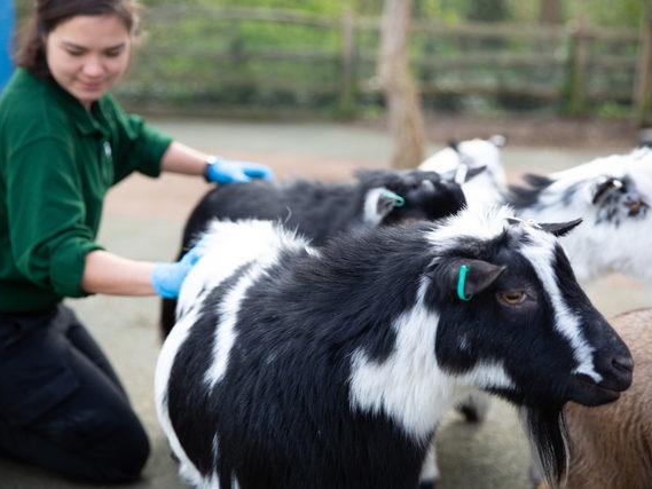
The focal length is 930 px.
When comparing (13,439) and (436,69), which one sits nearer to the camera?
(13,439)

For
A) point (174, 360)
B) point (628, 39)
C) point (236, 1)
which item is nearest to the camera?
point (174, 360)

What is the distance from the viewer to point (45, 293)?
3811 mm

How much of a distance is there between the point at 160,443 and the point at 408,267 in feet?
6.93

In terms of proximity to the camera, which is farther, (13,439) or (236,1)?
(236,1)

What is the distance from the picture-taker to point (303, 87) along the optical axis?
16.2m

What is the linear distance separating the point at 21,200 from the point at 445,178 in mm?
1677

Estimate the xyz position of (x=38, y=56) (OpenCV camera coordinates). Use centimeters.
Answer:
(-113, -74, 363)

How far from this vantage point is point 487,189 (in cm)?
413

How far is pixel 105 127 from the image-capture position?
3.93 meters

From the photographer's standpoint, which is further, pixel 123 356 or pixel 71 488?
pixel 123 356

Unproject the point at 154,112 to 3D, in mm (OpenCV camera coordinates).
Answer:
(-2975, -2281, 15994)

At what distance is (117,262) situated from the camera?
3202 millimetres

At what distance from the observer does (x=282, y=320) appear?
2.69 m

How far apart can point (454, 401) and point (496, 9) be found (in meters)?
20.0

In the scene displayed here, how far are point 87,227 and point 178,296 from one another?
1.92 feet

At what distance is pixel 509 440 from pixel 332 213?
1320 millimetres

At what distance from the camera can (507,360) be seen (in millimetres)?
2401

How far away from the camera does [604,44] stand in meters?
16.0

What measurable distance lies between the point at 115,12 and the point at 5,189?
808 mm

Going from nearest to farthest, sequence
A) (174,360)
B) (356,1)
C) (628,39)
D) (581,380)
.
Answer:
(581,380) < (174,360) < (628,39) < (356,1)

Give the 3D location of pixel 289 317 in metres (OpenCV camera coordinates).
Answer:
(-0.11, 0.21, 2.68)

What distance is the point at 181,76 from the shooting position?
53.4 feet
